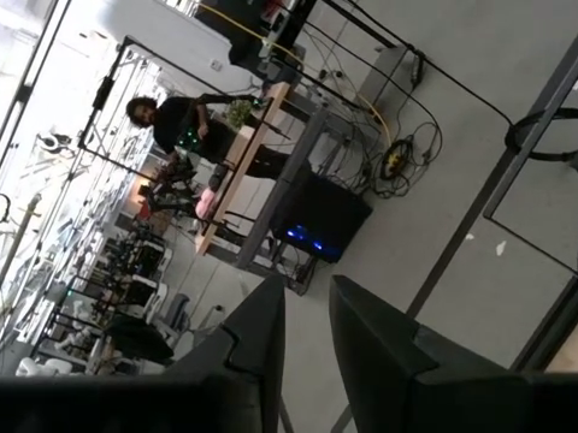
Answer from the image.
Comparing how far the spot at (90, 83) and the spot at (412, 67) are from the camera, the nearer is the spot at (412, 67).
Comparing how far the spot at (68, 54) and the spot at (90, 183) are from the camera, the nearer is the spot at (68, 54).
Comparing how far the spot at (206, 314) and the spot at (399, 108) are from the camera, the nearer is the spot at (399, 108).
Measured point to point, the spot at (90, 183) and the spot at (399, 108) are 3.04 metres apart.
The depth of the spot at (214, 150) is 2.93 metres.
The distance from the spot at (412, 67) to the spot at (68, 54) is 2.80 metres.
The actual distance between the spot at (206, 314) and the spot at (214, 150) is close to 2.39 metres.
